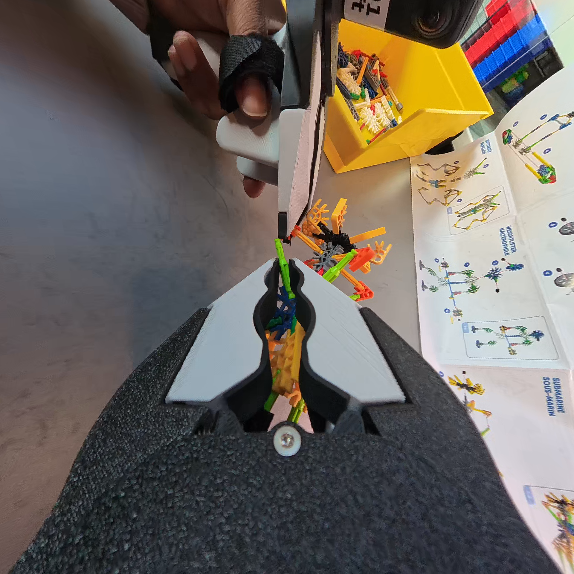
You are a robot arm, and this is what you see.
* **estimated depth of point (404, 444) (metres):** 0.05
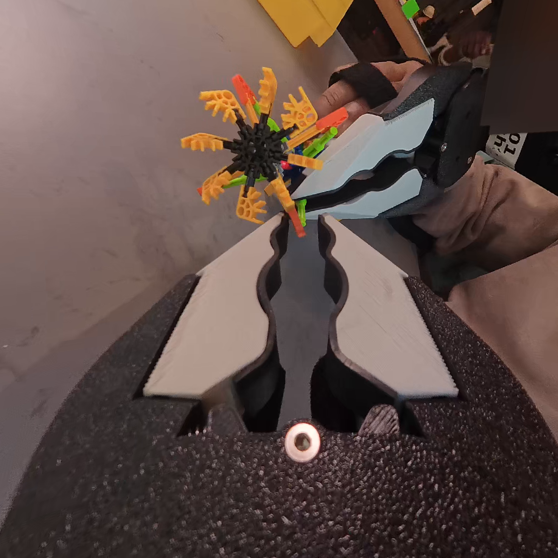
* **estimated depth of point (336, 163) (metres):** 0.15
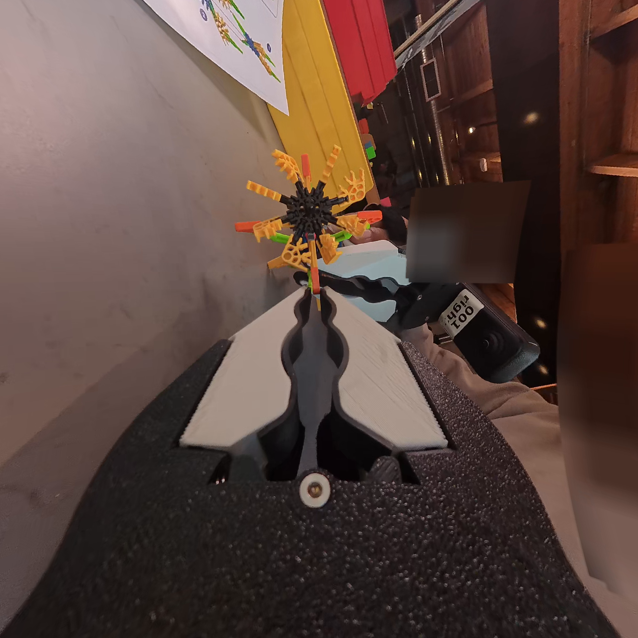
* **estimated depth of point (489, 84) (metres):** 4.13
